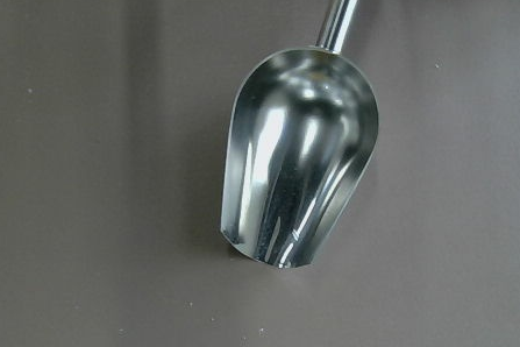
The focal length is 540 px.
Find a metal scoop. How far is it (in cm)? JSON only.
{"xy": [298, 177], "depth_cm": 35.9}
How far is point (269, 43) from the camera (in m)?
0.395
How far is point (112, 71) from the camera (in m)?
0.399
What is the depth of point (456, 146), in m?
0.384
